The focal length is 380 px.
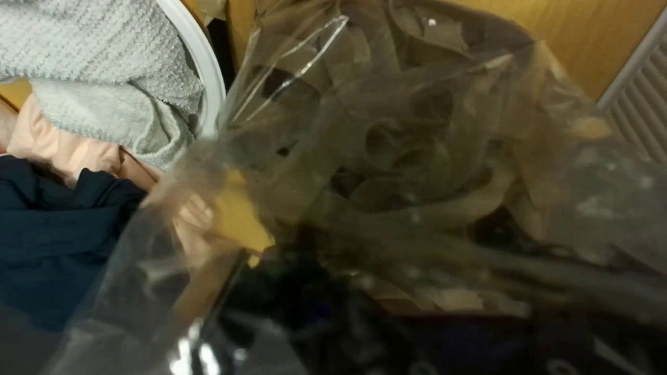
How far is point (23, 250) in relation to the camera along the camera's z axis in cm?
26.6

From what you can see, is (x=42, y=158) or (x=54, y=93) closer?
(x=54, y=93)

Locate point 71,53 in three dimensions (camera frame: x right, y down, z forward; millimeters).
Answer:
(-161, -83, 235)

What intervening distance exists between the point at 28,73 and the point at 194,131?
108 millimetres

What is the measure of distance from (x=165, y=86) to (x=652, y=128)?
27.4 cm

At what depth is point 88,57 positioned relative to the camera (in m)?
0.23

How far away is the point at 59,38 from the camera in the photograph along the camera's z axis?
0.23 metres

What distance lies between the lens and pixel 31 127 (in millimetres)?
306

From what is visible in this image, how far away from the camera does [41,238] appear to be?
26.5 centimetres

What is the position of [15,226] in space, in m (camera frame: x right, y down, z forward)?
(-0.223, 0.028, 0.269)

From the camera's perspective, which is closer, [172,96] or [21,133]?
[172,96]

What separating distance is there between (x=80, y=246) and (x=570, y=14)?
13.32 inches

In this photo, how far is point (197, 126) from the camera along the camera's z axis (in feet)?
0.99

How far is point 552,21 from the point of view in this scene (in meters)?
0.21

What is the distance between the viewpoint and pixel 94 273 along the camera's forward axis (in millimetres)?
283

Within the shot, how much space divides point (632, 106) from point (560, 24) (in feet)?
0.19

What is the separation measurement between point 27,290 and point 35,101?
0.15 meters

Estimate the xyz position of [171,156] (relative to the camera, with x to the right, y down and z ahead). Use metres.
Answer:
(-0.114, -0.022, 0.270)

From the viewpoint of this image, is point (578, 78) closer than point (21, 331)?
Yes

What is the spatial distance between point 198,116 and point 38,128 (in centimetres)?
13.2

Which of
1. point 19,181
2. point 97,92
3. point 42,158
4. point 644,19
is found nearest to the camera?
point 644,19

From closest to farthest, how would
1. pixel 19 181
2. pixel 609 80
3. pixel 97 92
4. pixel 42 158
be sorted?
pixel 609 80, pixel 97 92, pixel 19 181, pixel 42 158

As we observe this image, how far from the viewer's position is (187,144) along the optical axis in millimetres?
284
